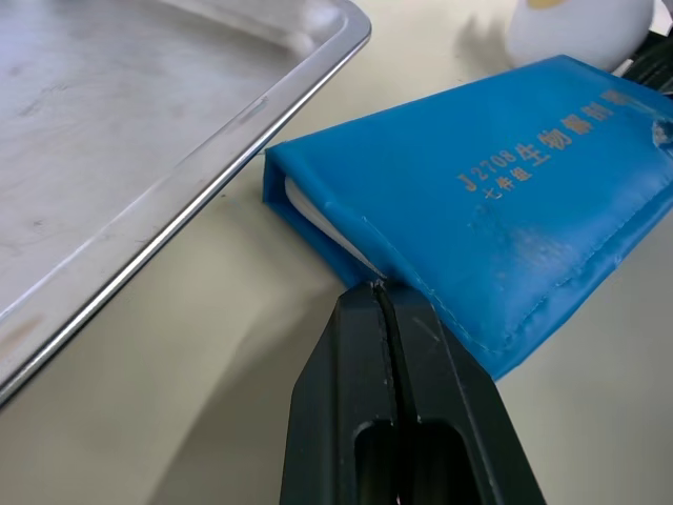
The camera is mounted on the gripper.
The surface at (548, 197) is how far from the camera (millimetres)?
Close to 121 millimetres.
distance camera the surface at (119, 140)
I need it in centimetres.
It's roughly 12.9 centimetres from the lens.
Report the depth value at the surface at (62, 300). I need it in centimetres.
Roughly 6.9 centimetres from the viewpoint.
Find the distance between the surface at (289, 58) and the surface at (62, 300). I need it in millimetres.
Approximately 152 millimetres.
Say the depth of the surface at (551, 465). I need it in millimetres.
I'd say 88 millimetres.
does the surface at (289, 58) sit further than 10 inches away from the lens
no
